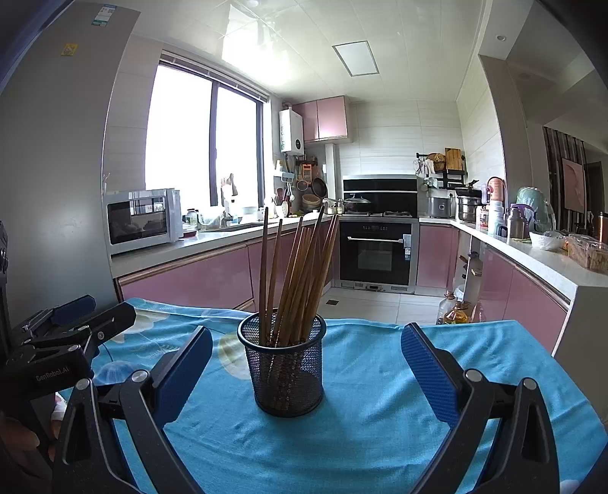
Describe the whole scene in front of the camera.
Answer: A black mesh holder full of chopsticks stands on a blue cloth, between dark gripper jaws. Behind it is a kitchen with pink cabinets, a built-in oven and pale counters holding various appliances and containers. A bright window is on the left, near a white microwave and a tall grey fridge.
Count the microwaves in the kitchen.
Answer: There is one microwave.
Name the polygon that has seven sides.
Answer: A heptagon
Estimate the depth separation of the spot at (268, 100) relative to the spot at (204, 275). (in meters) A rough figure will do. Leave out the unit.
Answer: 1.2
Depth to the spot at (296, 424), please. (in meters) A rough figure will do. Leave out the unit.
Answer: 0.2
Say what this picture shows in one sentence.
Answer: A mesh holder of wooden chopsticks sits on a blue cloth in a kitchen with pink cabinets, with gripper jaws in the foreground.
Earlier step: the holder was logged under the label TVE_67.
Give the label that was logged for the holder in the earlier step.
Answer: TVE_67
